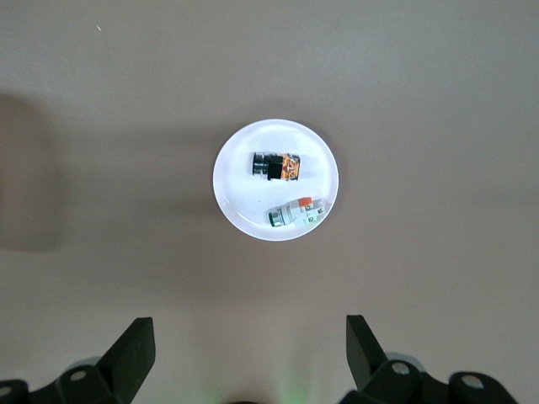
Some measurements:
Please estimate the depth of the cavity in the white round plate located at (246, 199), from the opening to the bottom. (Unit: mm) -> roughly 14 mm
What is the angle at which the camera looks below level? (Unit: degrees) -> roughly 72 degrees
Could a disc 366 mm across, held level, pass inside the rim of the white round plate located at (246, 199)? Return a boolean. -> false
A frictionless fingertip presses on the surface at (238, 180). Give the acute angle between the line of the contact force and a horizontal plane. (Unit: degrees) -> roughly 87 degrees
